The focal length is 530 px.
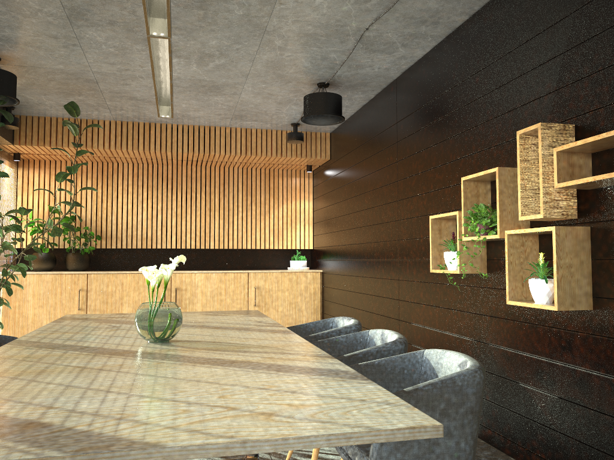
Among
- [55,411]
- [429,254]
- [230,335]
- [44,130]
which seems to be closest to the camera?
[55,411]

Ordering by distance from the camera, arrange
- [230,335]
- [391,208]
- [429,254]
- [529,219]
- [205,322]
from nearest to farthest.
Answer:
[529,219] → [230,335] → [205,322] → [429,254] → [391,208]

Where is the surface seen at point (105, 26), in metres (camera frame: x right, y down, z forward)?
(-1.77, -1.79, 4.68)

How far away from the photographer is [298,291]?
8862 mm

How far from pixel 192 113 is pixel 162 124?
2.54 ft

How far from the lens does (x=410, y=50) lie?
206 inches

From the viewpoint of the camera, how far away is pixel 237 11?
439cm

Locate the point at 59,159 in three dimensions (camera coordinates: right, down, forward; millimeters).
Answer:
(-3993, -1135, 8563)

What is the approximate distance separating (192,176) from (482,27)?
19.6 ft

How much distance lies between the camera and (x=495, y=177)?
397 centimetres

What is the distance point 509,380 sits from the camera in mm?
3907

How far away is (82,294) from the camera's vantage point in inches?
318

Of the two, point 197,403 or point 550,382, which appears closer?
point 197,403

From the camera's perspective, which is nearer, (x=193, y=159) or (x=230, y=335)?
(x=230, y=335)

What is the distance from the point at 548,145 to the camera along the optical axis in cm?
324

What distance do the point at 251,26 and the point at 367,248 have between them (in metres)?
3.23

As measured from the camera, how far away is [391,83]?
20.2 feet

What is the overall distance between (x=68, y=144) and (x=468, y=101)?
5.77 m

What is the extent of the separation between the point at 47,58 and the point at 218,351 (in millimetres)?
4066

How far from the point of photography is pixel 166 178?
30.3ft

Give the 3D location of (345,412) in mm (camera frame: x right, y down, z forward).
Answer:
(127, 610, 1777)

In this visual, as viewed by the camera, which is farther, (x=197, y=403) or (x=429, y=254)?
(x=429, y=254)

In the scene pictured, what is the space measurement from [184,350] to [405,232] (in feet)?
10.8
